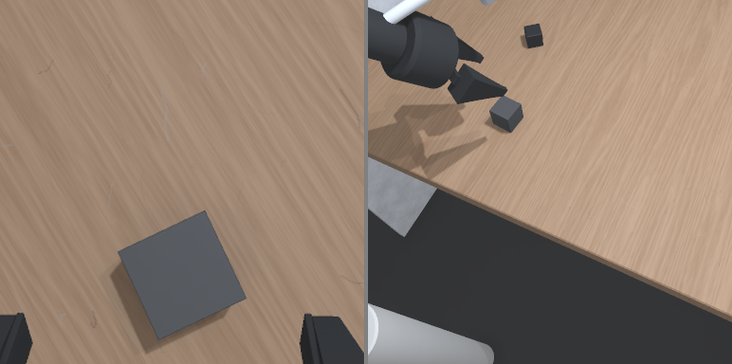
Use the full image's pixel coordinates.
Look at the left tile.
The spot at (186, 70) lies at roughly 0.26 m from the camera.
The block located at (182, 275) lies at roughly 0.21 m from the camera.
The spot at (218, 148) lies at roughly 0.26 m from the camera.
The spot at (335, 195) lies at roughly 0.25 m from the camera.
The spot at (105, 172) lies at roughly 0.26 m from the camera.
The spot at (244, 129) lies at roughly 0.26 m from the camera.
